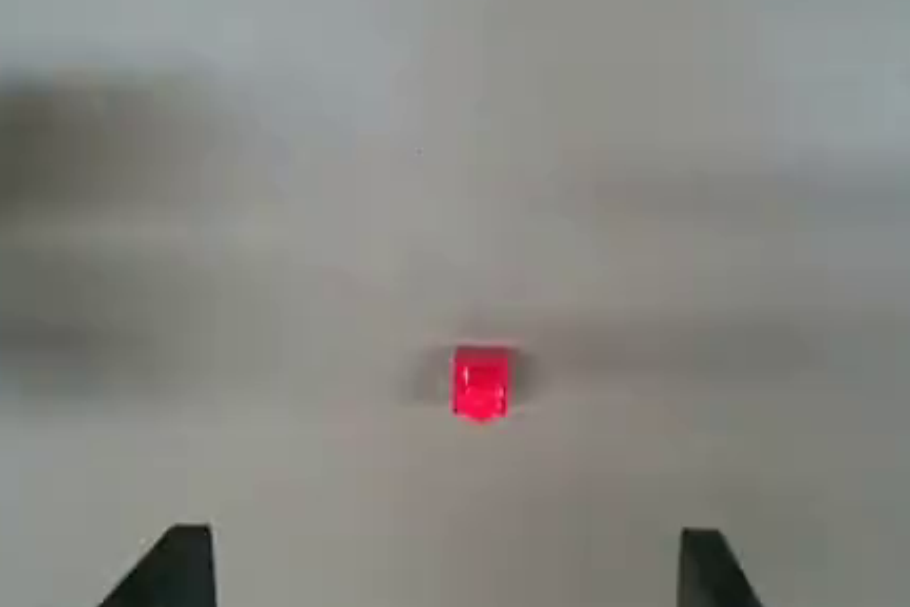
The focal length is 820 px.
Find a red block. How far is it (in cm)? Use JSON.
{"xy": [479, 382], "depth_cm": 45.8}
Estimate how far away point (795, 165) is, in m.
0.468
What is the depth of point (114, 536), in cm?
50.7
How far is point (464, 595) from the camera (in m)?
0.515
